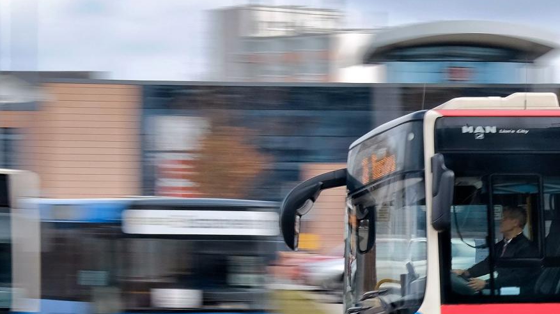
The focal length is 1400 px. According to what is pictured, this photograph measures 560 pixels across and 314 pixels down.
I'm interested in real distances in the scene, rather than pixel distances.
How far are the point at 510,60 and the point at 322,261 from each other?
21584mm

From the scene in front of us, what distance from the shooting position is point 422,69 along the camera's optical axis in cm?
6220

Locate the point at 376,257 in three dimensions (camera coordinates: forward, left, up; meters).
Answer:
(12.51, -0.87, -0.90)

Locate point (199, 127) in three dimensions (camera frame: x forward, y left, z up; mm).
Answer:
(58576, 3359, 1234)

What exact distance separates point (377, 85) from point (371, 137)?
46472 mm

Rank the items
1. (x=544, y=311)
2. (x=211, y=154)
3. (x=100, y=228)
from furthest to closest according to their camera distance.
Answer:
1. (x=211, y=154)
2. (x=100, y=228)
3. (x=544, y=311)

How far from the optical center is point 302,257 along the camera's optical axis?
4742cm

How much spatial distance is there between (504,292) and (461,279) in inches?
15.2

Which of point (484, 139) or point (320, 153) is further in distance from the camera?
point (320, 153)

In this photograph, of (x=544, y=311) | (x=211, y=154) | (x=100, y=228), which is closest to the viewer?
(x=544, y=311)

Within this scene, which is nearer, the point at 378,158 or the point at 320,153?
the point at 378,158

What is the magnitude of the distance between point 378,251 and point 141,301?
9.01 meters

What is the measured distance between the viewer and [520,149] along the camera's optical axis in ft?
39.5

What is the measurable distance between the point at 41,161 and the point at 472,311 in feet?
158

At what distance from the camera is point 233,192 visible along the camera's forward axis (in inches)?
2172

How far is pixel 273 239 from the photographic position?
21441 mm

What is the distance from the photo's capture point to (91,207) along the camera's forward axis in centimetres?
2171

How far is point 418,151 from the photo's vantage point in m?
11.9

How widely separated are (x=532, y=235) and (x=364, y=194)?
71.3 inches

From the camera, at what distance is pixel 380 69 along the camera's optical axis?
63911 millimetres

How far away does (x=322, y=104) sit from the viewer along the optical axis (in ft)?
196

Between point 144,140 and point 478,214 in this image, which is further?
point 144,140

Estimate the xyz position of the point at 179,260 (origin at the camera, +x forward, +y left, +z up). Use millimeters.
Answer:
(20951, 1500, -1550)
